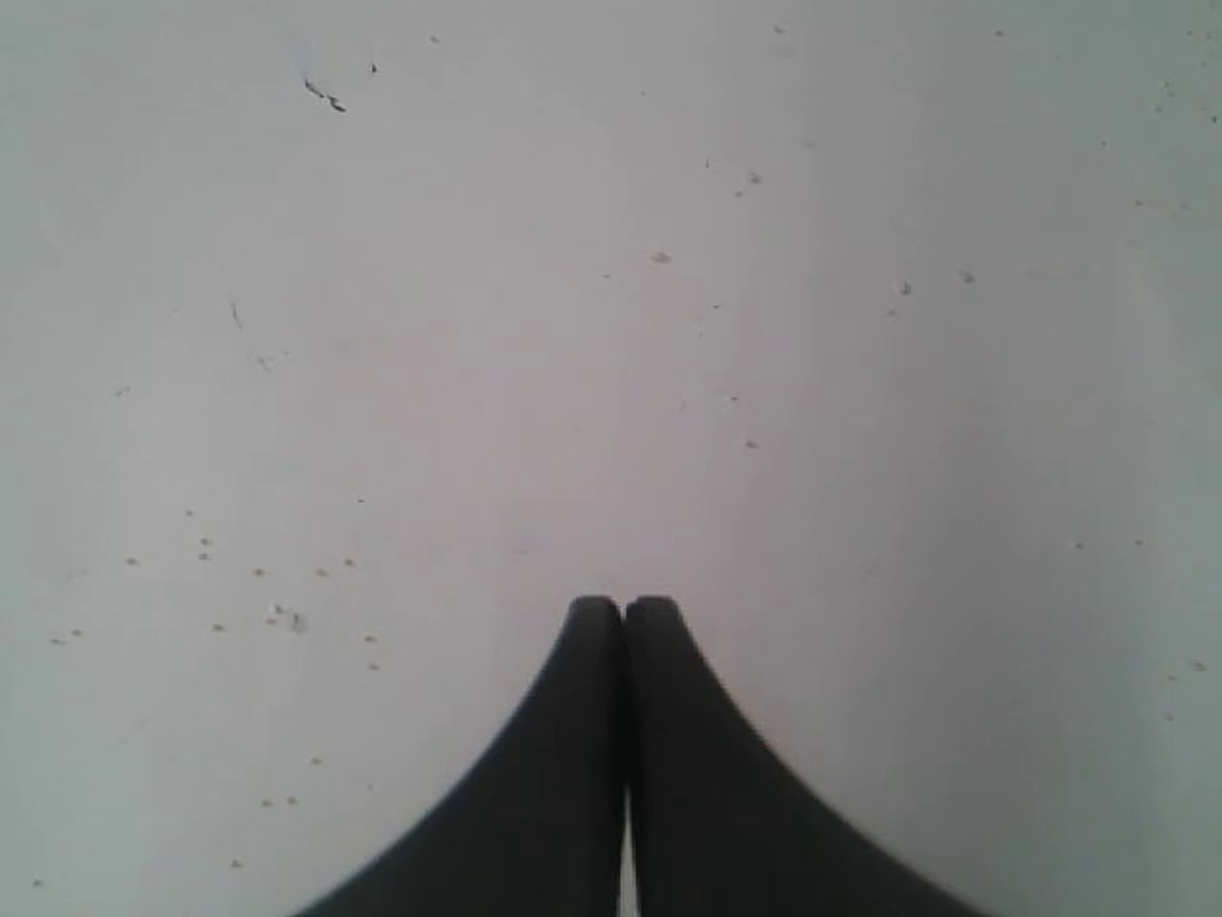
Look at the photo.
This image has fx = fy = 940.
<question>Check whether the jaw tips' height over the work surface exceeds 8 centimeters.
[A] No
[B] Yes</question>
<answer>[B] Yes</answer>
